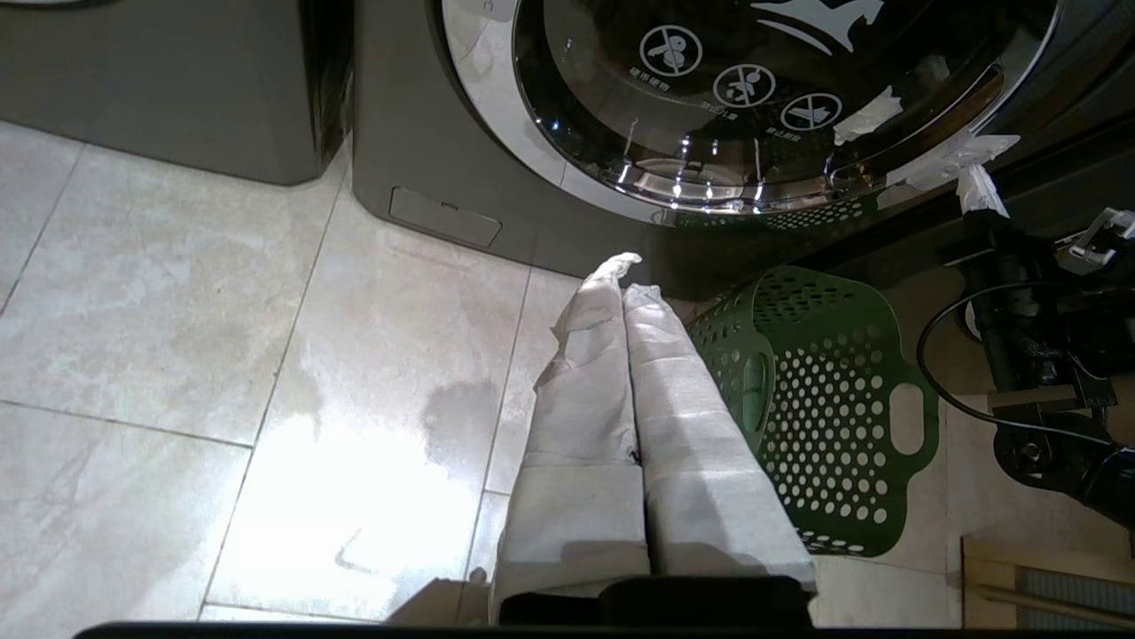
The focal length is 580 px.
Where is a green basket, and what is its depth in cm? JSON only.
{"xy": [798, 343], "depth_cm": 104.7}
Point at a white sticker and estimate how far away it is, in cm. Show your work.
Position in the image: (668, 47)
Endpoints: (639, 51), (701, 51)
Apparent size = 701 - 639 = 62 px
True size ≈ 5.5 cm
Depth = focal length · true size / apparent size = 580 · 5.5 / 62 = 51.5 cm
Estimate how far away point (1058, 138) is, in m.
0.545
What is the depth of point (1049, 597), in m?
1.079
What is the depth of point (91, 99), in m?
0.716
